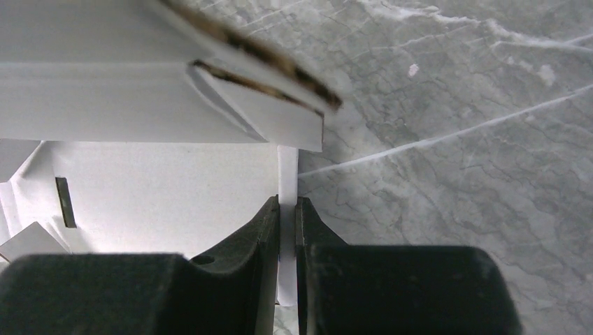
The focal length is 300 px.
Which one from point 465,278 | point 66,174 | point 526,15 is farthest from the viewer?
point 66,174

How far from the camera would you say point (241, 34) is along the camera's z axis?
14.9cm

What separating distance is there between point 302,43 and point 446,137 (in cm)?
8.1

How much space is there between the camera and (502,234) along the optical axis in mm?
146

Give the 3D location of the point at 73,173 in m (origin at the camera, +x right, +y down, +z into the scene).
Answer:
(-0.131, 0.004, 0.173)

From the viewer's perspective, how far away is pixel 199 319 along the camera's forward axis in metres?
0.043

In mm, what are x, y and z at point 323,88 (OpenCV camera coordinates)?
(10, -38, 147)

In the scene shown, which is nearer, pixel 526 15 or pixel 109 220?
pixel 526 15

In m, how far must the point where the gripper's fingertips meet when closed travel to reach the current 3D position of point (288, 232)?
0.014

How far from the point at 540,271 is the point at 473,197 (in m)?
0.050

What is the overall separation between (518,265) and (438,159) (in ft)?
0.220

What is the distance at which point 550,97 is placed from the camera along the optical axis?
129 millimetres

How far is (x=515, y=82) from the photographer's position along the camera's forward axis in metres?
0.131

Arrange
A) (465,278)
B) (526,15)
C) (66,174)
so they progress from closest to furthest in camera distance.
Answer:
(465,278) → (526,15) → (66,174)

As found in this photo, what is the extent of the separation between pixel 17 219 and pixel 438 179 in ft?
0.805

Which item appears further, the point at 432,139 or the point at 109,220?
the point at 109,220

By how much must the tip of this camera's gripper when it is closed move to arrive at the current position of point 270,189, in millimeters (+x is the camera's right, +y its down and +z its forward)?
(-11, -6, 9)

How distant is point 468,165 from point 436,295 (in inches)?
5.10

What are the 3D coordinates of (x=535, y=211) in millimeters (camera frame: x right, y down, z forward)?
(110, 21, 141)

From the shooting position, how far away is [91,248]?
18.2 cm

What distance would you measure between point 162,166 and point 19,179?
9.3cm

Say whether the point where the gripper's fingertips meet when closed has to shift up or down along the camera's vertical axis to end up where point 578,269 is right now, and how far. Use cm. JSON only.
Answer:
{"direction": "down", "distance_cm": 3.1}

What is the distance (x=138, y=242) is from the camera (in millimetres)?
176

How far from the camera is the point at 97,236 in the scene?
0.589ft

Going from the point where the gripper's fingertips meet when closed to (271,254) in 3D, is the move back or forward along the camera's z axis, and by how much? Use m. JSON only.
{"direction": "back", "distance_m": 0.045}

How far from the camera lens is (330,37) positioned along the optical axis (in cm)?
14.1
